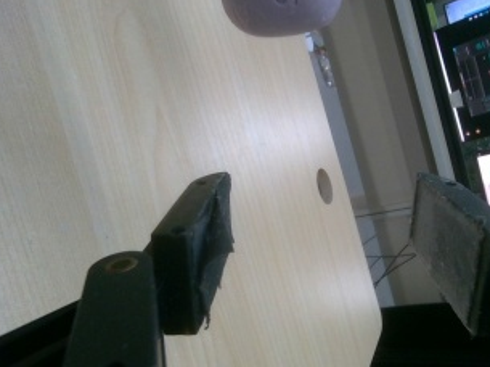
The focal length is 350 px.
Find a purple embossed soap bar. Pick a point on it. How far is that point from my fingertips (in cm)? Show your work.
Where the fingertips would meet: at (316, 200), depth ~ 11.2 cm
Purple embossed soap bar: at (273, 8), depth ~ 14.1 cm
Forward = object depth - fingertip depth = 14.1 - 11.2 = 2.9 cm
Right of the fingertips ~ -1.5 cm
Down from the fingertips ~ -7.6 cm
Straight-line distance = sqrt(forward**2 + right**2 + down**2) = sqrt(2.9**2 + (-1.5)**2 + (-7.6)**2) = 8.3 cm
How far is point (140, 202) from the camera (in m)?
0.218
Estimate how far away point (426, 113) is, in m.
1.596
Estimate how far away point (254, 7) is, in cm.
14.1
